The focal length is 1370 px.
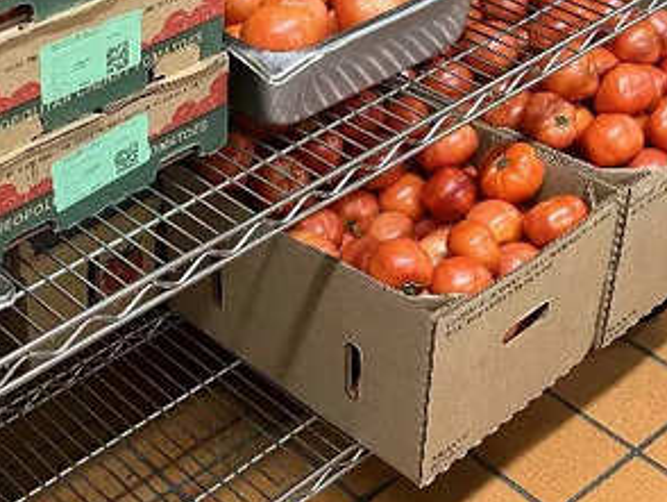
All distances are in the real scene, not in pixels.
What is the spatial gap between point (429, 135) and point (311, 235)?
23 centimetres

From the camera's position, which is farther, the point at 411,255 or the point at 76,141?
the point at 411,255

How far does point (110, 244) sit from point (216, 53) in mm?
225

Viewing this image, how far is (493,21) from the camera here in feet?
6.35

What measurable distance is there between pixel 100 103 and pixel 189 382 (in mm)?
843

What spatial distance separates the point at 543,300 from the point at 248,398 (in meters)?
0.51

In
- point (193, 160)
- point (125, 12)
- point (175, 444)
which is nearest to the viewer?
point (125, 12)

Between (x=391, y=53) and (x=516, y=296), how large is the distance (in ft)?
1.10

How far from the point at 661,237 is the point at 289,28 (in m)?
0.72

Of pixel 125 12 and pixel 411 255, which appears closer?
pixel 125 12

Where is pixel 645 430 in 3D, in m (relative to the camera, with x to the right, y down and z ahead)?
(0.45, 0.26, 2.08)

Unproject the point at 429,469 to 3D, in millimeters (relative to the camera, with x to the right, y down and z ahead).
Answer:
(116, 266, 1713)

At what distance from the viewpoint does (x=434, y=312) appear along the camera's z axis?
1570mm

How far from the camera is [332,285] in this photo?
1670 mm

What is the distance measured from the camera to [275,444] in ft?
6.25

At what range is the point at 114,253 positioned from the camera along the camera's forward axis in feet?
4.71

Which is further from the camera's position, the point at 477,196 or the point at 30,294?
the point at 477,196

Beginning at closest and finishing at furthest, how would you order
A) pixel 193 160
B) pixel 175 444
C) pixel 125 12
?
pixel 125 12 → pixel 193 160 → pixel 175 444

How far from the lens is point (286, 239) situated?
66.9 inches

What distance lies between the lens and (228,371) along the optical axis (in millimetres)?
2016

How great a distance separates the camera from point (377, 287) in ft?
5.31

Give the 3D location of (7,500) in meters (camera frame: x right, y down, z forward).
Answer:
(-0.45, 0.35, 1.87)

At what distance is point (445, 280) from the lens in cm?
169
